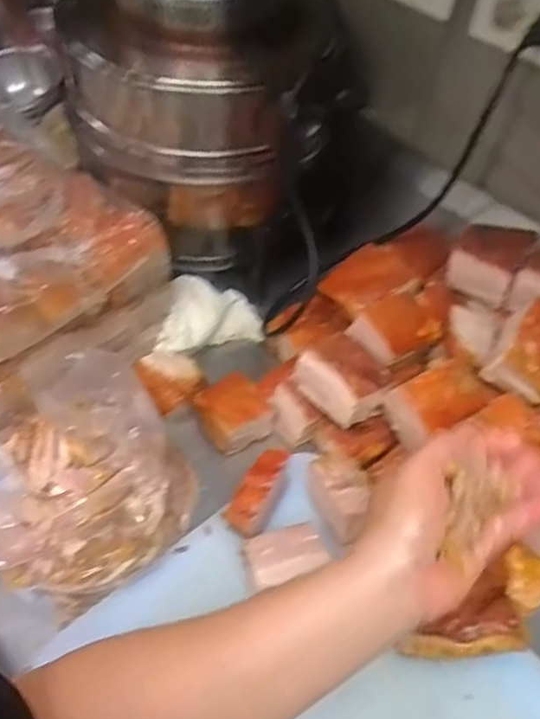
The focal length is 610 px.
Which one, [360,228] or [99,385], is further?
[360,228]

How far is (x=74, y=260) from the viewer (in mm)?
616

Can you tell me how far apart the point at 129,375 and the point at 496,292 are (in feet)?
1.364

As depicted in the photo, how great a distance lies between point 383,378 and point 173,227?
1.041ft

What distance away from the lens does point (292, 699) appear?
0.360 m

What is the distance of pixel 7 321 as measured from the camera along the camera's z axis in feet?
1.708

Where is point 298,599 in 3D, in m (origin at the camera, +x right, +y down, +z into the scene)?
(0.017, 0.144, 0.367)

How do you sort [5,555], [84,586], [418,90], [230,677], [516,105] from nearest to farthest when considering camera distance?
[230,677] < [5,555] < [84,586] < [516,105] < [418,90]

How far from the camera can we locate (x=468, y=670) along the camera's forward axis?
533 mm

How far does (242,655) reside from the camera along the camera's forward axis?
36.0 cm

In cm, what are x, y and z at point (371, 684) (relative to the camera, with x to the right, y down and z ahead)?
(8.4, 27.0, 50.9)

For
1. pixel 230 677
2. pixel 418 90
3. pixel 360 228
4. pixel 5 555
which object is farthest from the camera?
pixel 360 228

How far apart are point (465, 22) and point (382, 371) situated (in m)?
0.383

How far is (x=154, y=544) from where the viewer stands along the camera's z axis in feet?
1.740

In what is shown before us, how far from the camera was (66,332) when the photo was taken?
601mm

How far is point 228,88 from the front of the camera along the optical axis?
630 millimetres

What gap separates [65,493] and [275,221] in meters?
0.413

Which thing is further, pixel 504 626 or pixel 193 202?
pixel 193 202

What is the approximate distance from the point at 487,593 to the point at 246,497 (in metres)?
0.217

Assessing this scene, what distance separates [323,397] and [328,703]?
0.275 m

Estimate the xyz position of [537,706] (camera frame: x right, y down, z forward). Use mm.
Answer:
(223, 289, 517)

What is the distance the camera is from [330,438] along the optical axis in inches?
25.36

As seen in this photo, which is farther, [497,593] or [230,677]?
[497,593]
